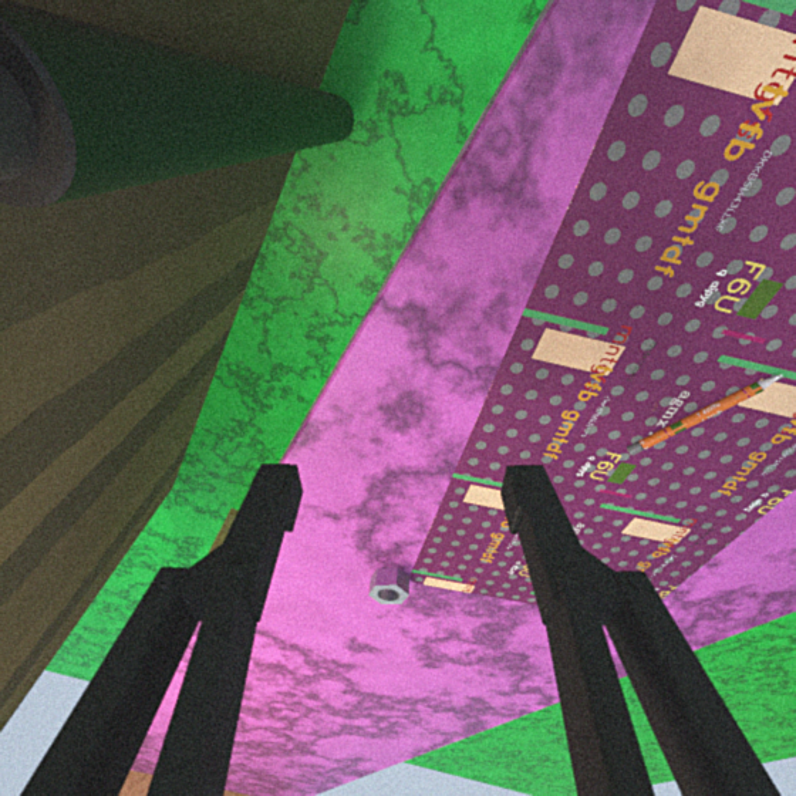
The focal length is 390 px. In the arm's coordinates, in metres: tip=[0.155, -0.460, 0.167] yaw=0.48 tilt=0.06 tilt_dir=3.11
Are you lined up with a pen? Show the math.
Pen: pixel (701, 415)
Spot straight below the gripper: (415, 305)
Gap right in the image ~ 0.206 m
Gap up in the image ~ -0.074 m
Image right, in the arm's axes = (cos(yaw), sin(yaw)) = (cos(0.48), sin(0.48)) = (0.887, 0.462)
Image up, in the arm's axes = (-sin(yaw), cos(yaw)) = (-0.462, 0.887)
Move = gap right * image right + gap up * image up = 0.206 * (0.887, 0.462) + (-0.074) * (-0.462, 0.887) = (0.217, 0.030) m
New position = tip + move = (0.155, -0.460) + (0.217, 0.030) = (0.372, -0.430) m
Distance to move = sqrt(0.217**2 + 0.030**2) = 0.219 m
Lined up (within 0.02 m)? 0.219 >= 0.02, so no
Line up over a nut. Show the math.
Nut: pixel (388, 580)
Spot straight below the gripper: (415, 305)
Gap right in the image ~ -0.020 m
Gap up in the image ~ -0.300 m
Image right, in the arm's axes = (cos(yaw), sin(yaw)) = (cos(0.48), sin(0.48)) = (0.887, 0.462)
Image up, in the arm's axes = (-sin(yaw), cos(yaw)) = (-0.462, 0.887)
Move = gap right * image right + gap up * image up = -0.020 * (0.887, 0.462) + (-0.300) * (-0.462, 0.887) = (0.121, -0.275) m
New position = tip + move = (0.155, -0.460) + (0.121, -0.275) = (0.276, -0.735) m
Distance to move = sqrt(0.121**2 + (-0.275)**2) = 0.300 m
Already lined up (within 0.02 m)? 0.300 >= 0.02, so no
